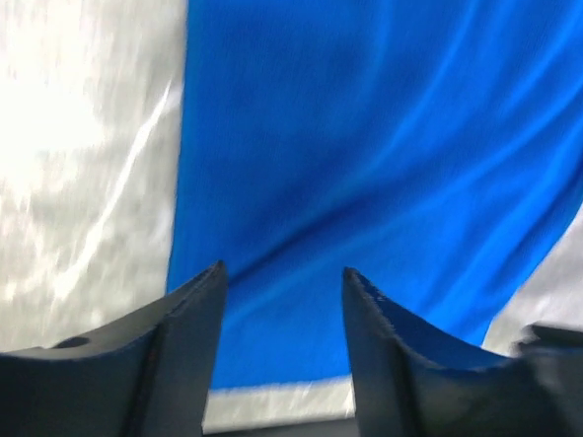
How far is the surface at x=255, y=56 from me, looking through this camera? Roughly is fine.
In camera coordinates, the surface at x=255, y=56 has a depth of 16 cm.
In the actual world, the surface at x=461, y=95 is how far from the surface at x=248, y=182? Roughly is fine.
The distance of the surface at x=461, y=95 from the surface at x=248, y=182 is about 12 cm.
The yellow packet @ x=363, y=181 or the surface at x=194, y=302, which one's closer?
I can't see the yellow packet here.
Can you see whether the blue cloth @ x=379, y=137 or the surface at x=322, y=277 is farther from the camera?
When the blue cloth @ x=379, y=137 and the surface at x=322, y=277 are compared by camera distance, the farther is the surface at x=322, y=277.
